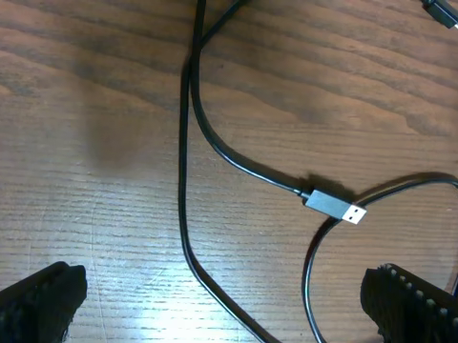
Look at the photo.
To point the jaws dead-on at the black plug, how much should they move horizontally and vertically in the gripper's frame? Reply in plain English.

139mm to the right and 76mm up to line up with the black plug.

Robot, how far forward along the tool axis is the black plug from your fingertips? Tell me briefly.

150mm more.

